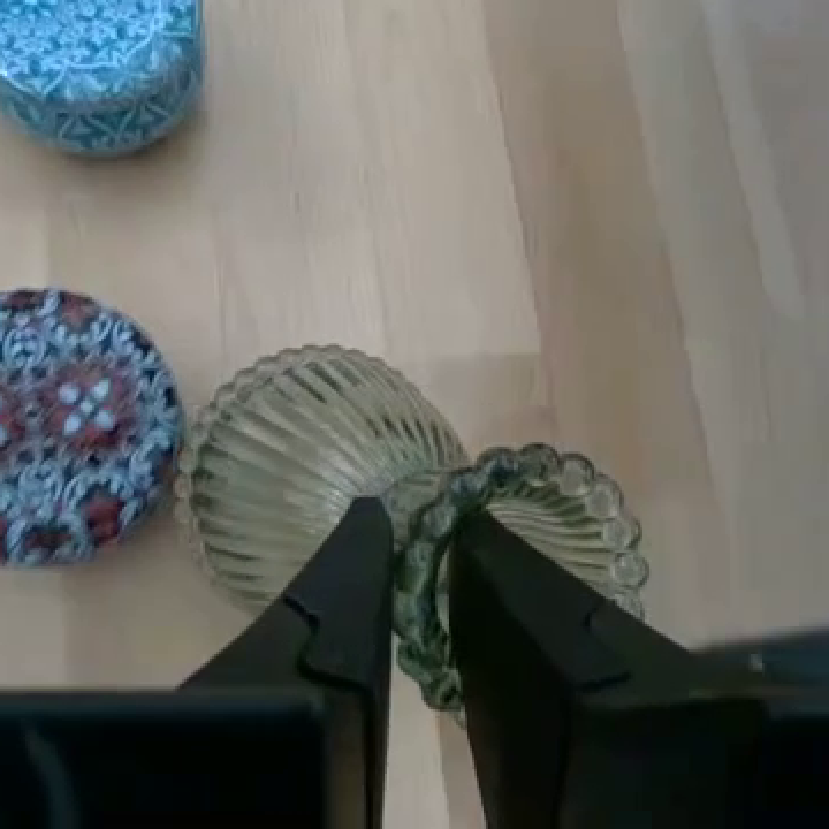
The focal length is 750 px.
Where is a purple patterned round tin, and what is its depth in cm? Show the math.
Location: (31, 424)
Edge pixels: (32, 291), (32, 565)
Size in the image = 565 - 291 = 274 px
Physical size: about 6.1 cm
Depth = focal length * physical size / size in the image = 750 * 6.1 / 274 = 16.7 cm
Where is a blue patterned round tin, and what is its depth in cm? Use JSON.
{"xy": [88, 65], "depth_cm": 18.4}
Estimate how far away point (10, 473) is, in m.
0.159
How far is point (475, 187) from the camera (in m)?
0.236
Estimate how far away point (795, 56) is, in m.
0.267
